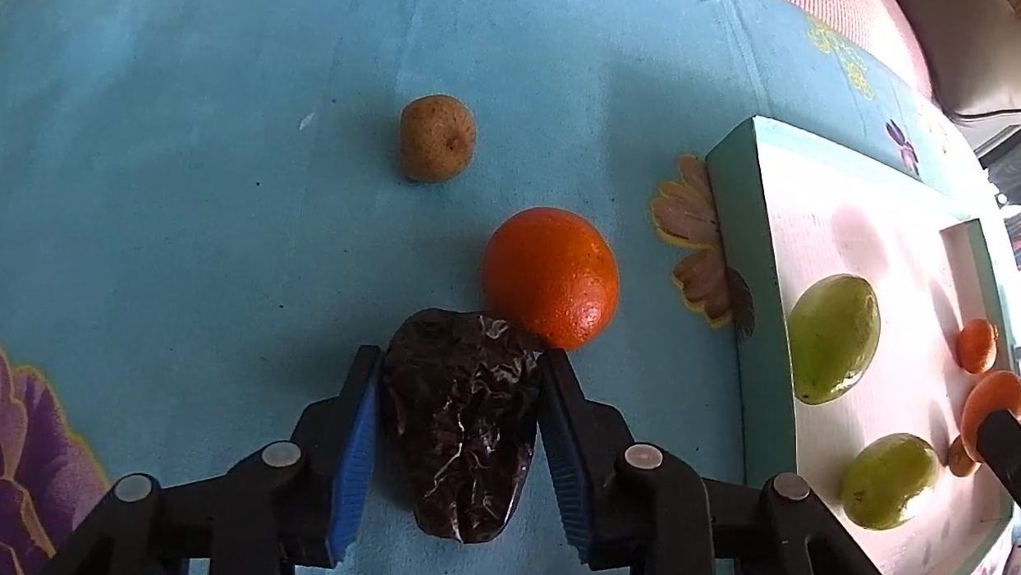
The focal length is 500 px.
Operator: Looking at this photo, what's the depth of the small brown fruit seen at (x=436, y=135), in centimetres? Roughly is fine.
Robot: about 14 cm
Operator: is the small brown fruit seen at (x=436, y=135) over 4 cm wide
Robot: no
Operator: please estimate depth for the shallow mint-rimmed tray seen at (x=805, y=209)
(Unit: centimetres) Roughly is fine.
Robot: about 20 cm
